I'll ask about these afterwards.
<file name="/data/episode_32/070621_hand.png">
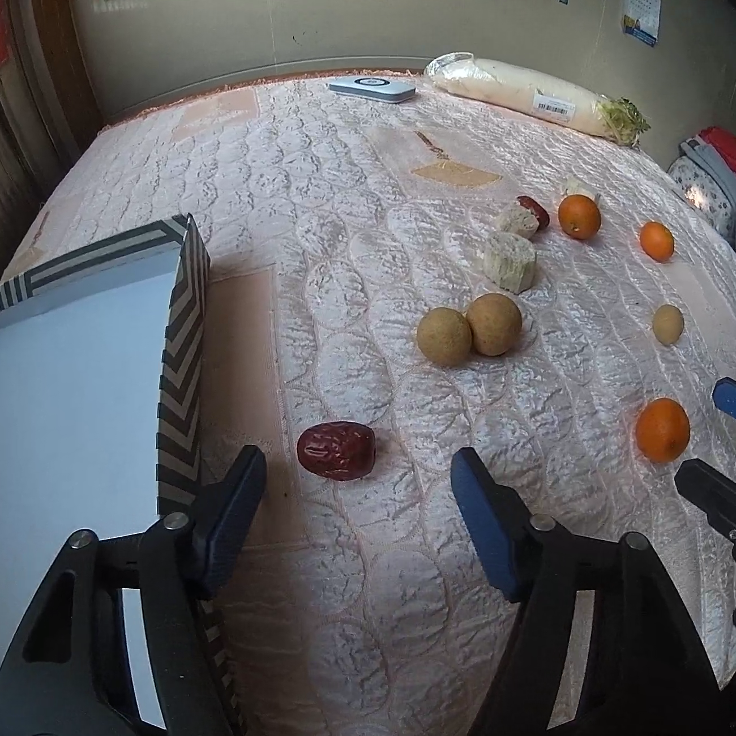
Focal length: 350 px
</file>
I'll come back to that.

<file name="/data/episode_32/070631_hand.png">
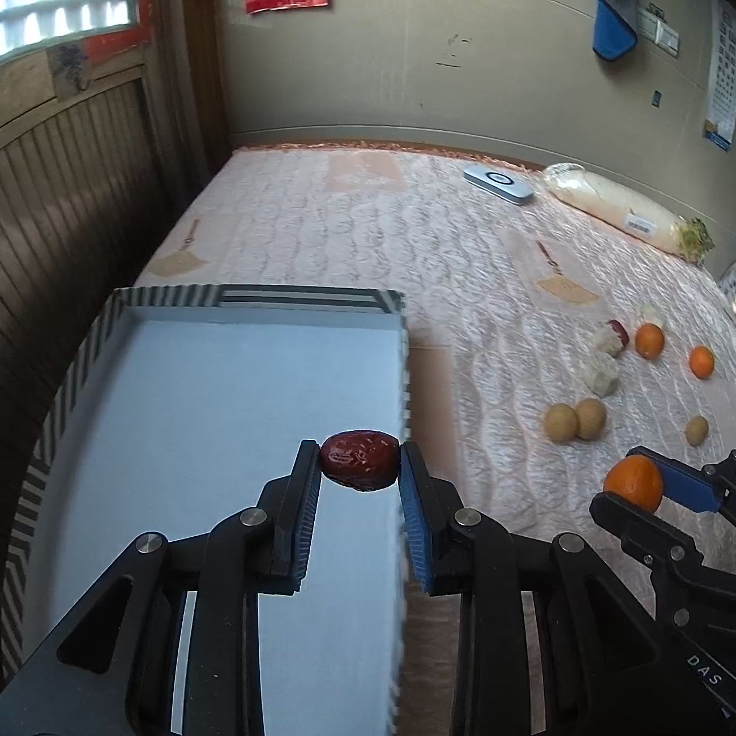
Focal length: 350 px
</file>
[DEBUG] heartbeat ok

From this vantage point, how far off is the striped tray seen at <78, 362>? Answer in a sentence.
The striped tray seen at <78, 362> appears at a camera distance of 7.3 inches.
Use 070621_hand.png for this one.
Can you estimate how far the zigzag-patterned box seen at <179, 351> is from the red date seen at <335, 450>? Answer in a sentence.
The real-world distance between the red date seen at <335, 450> and the zigzag-patterned box seen at <179, 351> is approximately 2.7 inches.
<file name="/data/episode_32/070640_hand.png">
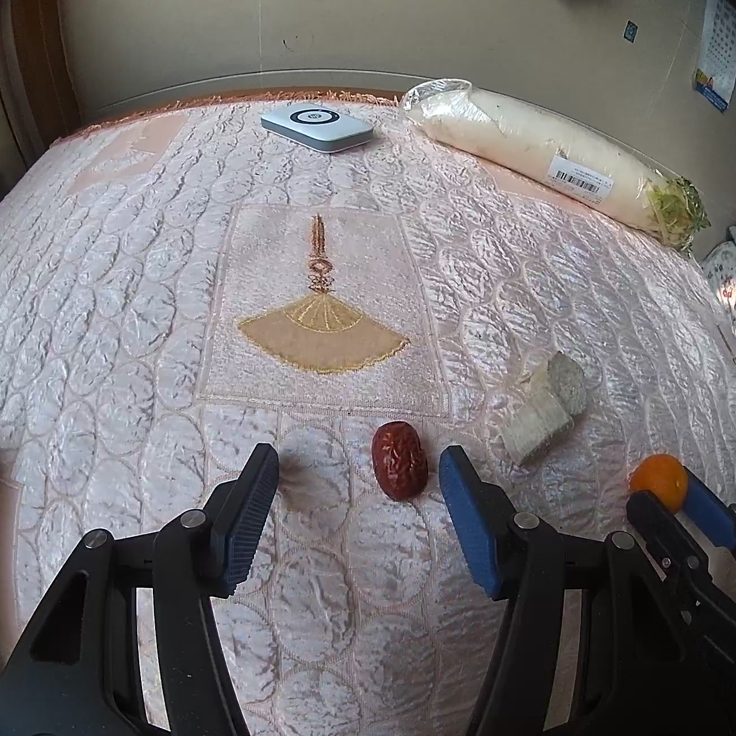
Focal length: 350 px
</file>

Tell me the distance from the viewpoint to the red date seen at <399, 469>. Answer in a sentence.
Along the camera's viewing axis, the red date seen at <399, 469> is 4.5 inches out.
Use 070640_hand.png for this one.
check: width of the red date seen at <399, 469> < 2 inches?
yes
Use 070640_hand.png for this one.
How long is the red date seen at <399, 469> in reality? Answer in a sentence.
The longest visible dimension of the red date seen at <399, 469> is 1.1 inches.
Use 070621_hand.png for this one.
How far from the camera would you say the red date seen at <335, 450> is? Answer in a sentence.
The distance between the lens and the red date seen at <335, 450> is 4.5 inches.
